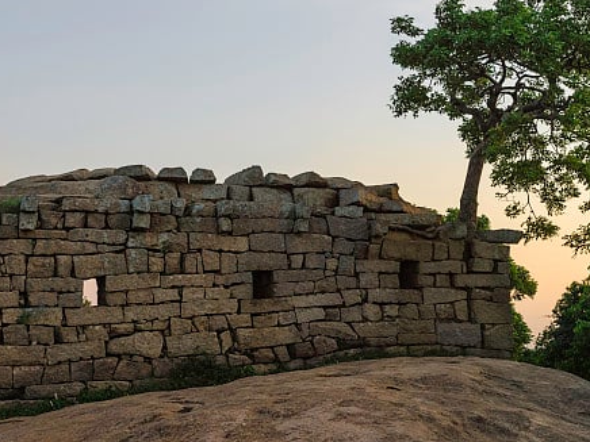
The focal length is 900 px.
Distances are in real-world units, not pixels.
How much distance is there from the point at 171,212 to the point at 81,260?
1523mm

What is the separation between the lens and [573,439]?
366 inches

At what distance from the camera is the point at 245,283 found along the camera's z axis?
579 inches

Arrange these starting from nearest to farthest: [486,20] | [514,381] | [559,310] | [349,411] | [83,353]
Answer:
[349,411] → [514,381] → [83,353] → [486,20] → [559,310]

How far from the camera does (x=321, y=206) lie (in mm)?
15621

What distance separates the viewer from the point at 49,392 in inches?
535

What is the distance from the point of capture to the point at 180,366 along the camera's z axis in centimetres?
1412

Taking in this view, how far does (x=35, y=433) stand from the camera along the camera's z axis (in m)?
10.6

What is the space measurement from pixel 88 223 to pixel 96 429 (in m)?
4.73

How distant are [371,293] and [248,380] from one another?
10.8ft

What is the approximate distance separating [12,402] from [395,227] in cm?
674

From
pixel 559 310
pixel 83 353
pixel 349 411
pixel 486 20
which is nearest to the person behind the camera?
pixel 349 411

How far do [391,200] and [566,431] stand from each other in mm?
7183

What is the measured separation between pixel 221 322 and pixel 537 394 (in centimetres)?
539

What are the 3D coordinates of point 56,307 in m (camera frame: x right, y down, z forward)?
(-3.54, 1.29, 13.78)

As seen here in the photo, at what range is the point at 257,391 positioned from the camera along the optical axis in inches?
435

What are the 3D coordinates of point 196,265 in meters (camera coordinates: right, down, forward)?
(-1.53, 0.71, 14.40)

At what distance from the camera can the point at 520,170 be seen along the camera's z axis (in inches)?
682

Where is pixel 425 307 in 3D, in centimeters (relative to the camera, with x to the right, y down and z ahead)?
(229, 152, 1569)

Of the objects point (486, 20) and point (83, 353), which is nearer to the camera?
point (83, 353)

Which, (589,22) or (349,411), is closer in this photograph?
(349,411)

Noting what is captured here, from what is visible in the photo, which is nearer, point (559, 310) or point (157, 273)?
point (157, 273)

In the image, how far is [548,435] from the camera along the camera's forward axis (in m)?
9.28
